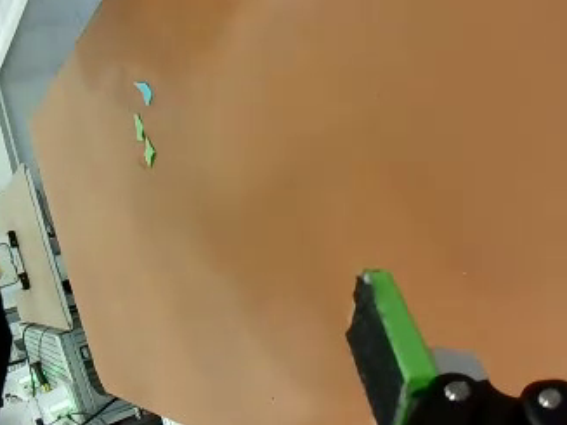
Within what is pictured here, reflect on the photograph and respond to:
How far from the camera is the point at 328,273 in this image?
0.521 m

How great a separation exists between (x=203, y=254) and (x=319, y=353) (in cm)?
21.6

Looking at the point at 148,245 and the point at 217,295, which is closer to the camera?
the point at 217,295

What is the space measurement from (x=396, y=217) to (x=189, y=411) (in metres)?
0.553

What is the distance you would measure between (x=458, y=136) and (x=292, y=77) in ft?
0.570

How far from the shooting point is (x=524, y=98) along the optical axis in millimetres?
328

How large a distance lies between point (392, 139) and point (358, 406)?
0.778 feet

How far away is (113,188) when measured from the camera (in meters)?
0.941

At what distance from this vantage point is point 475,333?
39.7cm

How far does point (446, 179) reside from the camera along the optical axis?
39.1 centimetres

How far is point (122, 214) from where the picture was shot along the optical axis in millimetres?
935

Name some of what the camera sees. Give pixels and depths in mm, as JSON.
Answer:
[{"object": "scraps", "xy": [148, 153], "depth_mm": 789}, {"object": "table", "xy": [411, 65], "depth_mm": 391}]

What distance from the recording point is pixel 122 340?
1093 mm

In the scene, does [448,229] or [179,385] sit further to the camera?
[179,385]

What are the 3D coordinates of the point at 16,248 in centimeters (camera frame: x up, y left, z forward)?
(-18.0, 117.9, 262.0)

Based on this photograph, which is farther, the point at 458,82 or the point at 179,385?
the point at 179,385

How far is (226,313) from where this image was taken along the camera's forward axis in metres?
0.696

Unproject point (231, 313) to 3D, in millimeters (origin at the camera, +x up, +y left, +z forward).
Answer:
(-111, 55, 685)
